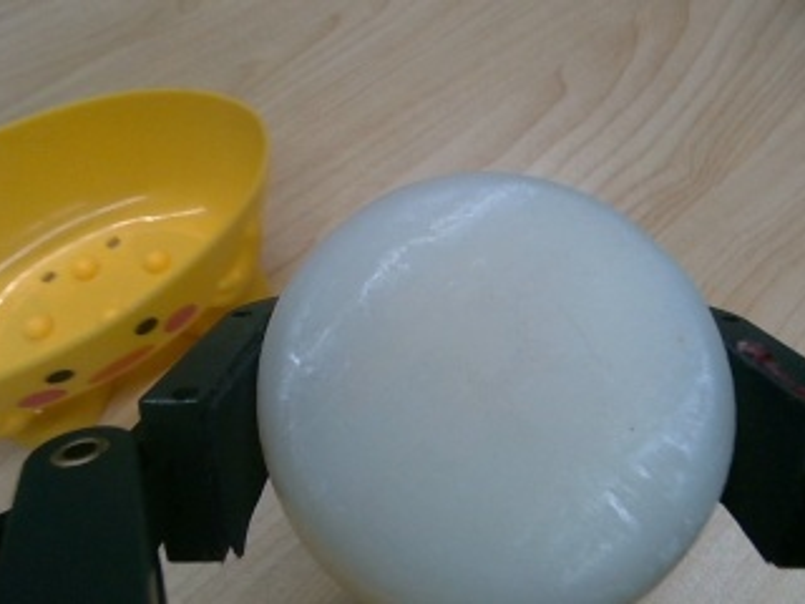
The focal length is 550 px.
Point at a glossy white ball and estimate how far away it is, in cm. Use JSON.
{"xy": [499, 391], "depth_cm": 5.9}
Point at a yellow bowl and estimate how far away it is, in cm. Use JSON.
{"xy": [76, 227], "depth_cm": 16.8}
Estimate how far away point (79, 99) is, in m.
0.232
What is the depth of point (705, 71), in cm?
23.9
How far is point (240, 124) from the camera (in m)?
0.155
